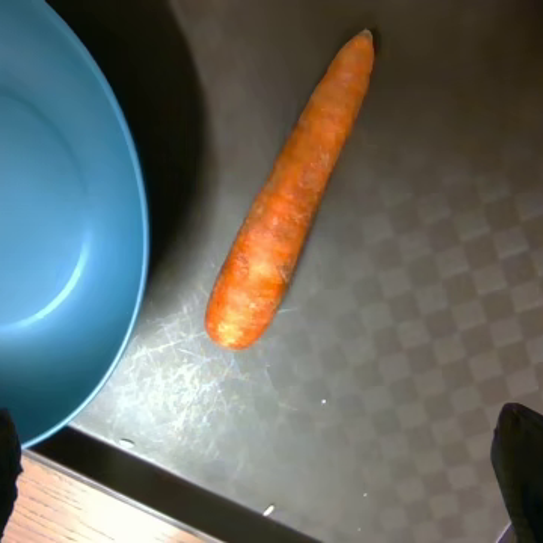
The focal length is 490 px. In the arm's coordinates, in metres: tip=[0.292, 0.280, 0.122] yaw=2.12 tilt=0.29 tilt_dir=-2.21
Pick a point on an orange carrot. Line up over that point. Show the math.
Orange carrot: pixel (264, 255)
Going straight down, the gripper lands at: (274, 313)
Error right in the picture: about -0.003 m
Error up in the picture: about 0.023 m
Picture right, in the arm's axes = (cos(yaw), sin(yaw)) = (cos(2.12), sin(2.12)) = (-0.522, 0.853)
Picture up, in the arm's axes = (-sin(yaw), cos(yaw)) = (-0.853, -0.522)
Move = error right * picture right + error up * picture up = -0.003 * (-0.522, 0.853) + 0.023 * (-0.853, -0.522) = (-0.018, -0.015) m
New position = tip + move = (0.292, 0.280) + (-0.018, -0.015) = (0.274, 0.265) m
Length of the move = sqrt((-0.018)^2 + (-0.015)^2) = 0.023 m
Lined up before moving (within 0.02 m)? 0.023 >= 0.02, so no
